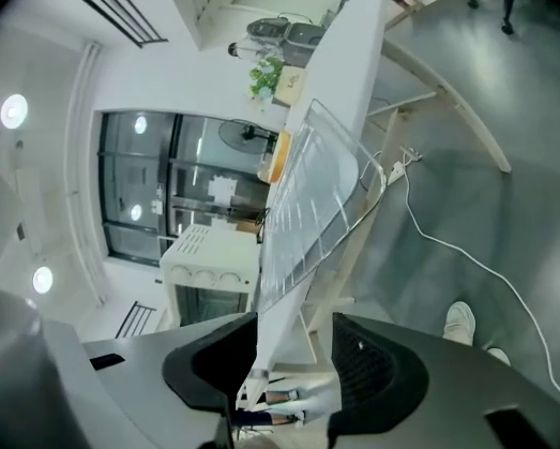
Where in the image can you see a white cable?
[494,272]

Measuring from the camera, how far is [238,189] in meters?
3.12

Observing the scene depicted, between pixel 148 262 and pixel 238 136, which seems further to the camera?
pixel 148 262

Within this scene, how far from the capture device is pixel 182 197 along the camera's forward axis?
3.00 metres

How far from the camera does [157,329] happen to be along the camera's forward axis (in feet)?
8.99

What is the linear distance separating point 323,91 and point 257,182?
3.00m

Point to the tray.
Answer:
[316,189]

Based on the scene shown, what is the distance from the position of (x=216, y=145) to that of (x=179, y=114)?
0.96 m

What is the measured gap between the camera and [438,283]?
1.584 ft

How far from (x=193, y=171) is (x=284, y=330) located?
3.34 metres

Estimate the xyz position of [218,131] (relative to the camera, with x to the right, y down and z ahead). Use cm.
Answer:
(-110.2, -167.7, 265.3)

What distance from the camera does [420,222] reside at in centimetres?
64.5

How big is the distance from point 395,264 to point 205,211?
129.91 inches

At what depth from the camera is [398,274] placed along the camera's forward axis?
0.70 metres

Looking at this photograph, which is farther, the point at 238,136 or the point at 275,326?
the point at 238,136

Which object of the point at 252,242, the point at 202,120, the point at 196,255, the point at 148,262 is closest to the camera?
the point at 196,255

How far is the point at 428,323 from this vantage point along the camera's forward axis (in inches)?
18.09

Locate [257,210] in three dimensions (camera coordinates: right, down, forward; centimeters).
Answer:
(-46.4, -29.0, 334.1)

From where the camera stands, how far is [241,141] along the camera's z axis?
279.4 centimetres
